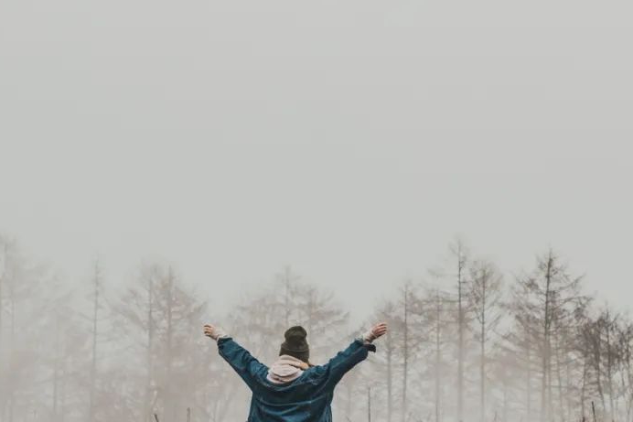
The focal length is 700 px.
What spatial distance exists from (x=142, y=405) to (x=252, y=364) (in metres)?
37.3

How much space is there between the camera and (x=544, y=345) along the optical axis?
36.5 m

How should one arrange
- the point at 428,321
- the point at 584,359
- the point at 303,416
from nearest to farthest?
the point at 303,416 < the point at 584,359 < the point at 428,321

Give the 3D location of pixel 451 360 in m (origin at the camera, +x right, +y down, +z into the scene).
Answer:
(8.60, 9.48, 44.45)

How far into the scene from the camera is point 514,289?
1496 inches

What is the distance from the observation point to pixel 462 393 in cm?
4238

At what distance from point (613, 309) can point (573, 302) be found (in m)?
8.17

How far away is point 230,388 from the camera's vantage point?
45.1 metres

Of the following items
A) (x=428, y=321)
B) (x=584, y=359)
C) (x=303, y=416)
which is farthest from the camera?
(x=428, y=321)

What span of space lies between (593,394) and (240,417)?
23309mm

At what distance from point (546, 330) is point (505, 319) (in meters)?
4.88

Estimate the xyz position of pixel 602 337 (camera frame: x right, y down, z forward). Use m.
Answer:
(16.34, 7.23, 39.49)

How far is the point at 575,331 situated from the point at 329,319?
612 inches

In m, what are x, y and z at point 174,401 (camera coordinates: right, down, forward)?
(-8.17, 10.99, 41.36)

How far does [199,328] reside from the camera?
4406 centimetres

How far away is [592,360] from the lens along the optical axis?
34799 millimetres

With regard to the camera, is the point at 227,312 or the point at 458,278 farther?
the point at 227,312

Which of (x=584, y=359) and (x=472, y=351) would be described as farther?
(x=472, y=351)

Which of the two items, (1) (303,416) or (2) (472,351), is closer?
(1) (303,416)

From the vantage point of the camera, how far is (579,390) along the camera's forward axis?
40.6 m

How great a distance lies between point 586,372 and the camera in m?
35.5

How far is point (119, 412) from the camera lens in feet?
135

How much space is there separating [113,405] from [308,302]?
517 inches
